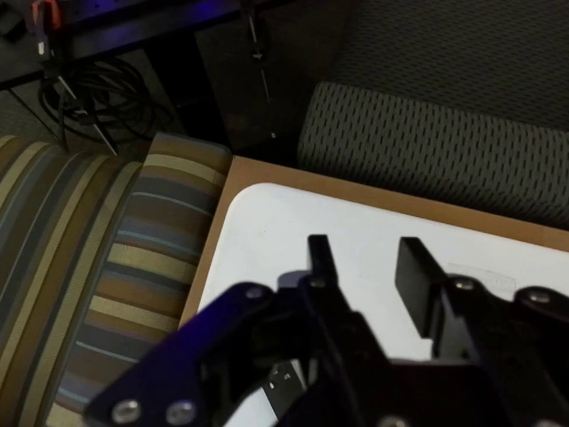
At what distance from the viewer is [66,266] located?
30.70 inches

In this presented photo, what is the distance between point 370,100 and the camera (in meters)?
0.63

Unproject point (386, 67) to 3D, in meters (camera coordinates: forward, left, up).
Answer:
(0.844, -0.199, 0.283)

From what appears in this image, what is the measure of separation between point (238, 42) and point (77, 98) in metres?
0.93

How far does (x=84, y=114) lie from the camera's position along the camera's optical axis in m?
0.61

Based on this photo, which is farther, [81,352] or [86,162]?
[86,162]

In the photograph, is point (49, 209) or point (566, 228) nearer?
point (566, 228)

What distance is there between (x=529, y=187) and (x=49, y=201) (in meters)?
0.81

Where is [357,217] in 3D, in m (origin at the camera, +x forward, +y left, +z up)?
(0.513, -0.086, -0.005)

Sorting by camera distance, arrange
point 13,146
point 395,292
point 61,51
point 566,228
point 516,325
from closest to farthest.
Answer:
point 516,325 → point 395,292 → point 61,51 → point 566,228 → point 13,146

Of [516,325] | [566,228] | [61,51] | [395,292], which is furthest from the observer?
[566,228]

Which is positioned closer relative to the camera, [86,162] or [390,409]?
[390,409]

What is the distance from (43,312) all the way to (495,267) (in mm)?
718

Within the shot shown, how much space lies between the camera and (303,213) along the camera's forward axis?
0.52 metres

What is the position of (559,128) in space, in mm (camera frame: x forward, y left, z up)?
(798, -507, 156)

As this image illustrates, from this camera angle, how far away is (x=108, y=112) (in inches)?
25.50

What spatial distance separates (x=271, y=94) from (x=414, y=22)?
0.56 metres

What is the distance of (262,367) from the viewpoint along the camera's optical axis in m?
0.12

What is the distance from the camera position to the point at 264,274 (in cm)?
50.2

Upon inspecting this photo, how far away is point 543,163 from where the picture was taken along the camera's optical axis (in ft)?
1.90

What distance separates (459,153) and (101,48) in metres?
0.48

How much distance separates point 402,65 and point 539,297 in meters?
0.81

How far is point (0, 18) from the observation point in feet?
1.83
